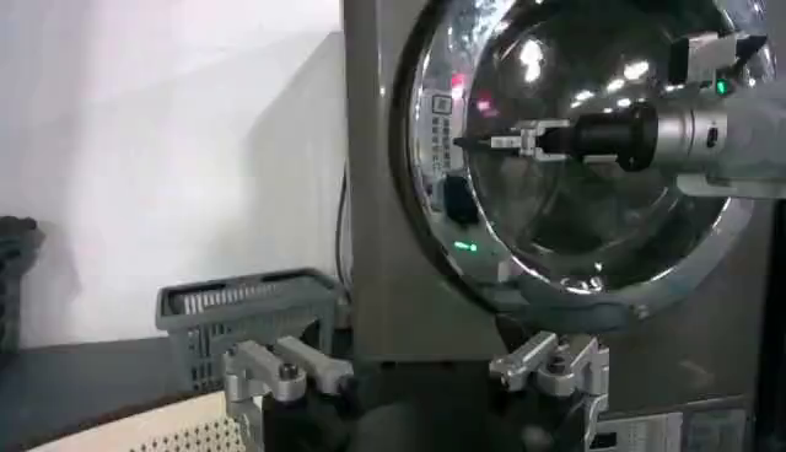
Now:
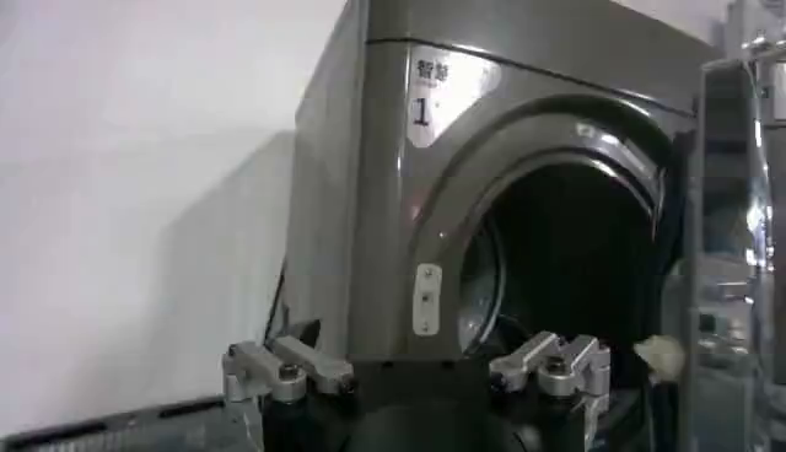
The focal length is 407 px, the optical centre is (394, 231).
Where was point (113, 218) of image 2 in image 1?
[208, 128]
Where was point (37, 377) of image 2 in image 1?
[181, 251]
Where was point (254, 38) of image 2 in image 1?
out of view
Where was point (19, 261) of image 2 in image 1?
[153, 167]
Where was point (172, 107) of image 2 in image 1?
[235, 27]
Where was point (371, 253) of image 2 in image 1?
[360, 106]
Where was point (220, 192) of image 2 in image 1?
[285, 98]
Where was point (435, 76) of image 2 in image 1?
out of view
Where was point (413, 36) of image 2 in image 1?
out of view
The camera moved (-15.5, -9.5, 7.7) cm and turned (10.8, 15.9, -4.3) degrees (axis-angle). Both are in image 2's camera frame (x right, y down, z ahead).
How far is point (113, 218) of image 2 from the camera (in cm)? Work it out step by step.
Same point in image 1: (208, 128)
Lens distortion: small
With the camera's turn undone = (208, 128) rotated by (-10.8, -15.9, 4.3) degrees = (65, 176)
Parallax in x = 65 − 113 = -48 px
Pixels from centre = 65 − 394 = -329 px
Depth = (focal length × move right − pixels from centre × move ahead) / parallax = (407 × (-15.5) − (-329) × 7.7) / (-48) = (-6308.5 − (-2533.3)) / (-48) = -3775.2 / (-48) = 78.6 cm
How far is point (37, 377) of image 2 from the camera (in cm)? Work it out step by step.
Same point in image 1: (181, 251)
Lens distortion: small
With the camera's turn undone = (181, 251) rotated by (-10.8, -15.9, 4.3) degrees = (-7, 318)
Parallax in y = 318 − 377 = -59 px
Pixels from centre = 318 − 231 = 87 px
Depth = (focal length × move down − pixels from centre × move ahead) / parallax = (407 × (-9.5) − 87 × 7.7) / (-59) = (-3866.5 − 669.9) / (-59) = -4536.4 / (-59) = 76.9 cm
